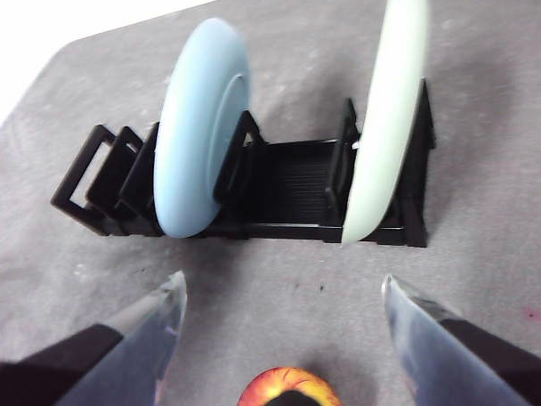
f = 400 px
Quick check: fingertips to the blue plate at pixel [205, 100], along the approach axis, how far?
18.6 centimetres

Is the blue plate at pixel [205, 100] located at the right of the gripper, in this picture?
no

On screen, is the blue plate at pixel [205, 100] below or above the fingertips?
above

